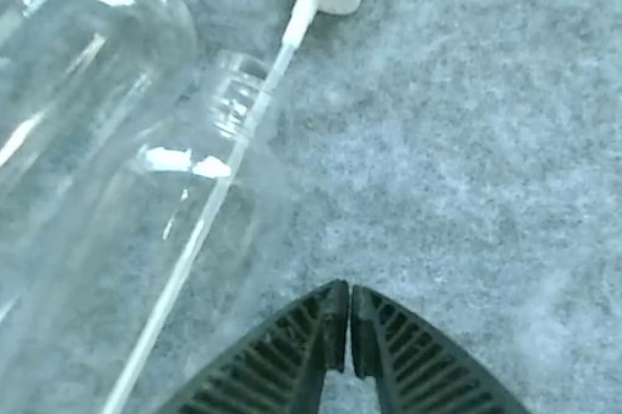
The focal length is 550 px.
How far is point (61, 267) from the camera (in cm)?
13.6
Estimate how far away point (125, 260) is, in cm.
13.6
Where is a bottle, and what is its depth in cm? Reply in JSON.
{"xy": [178, 210], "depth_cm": 13.8}
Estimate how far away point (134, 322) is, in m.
0.13
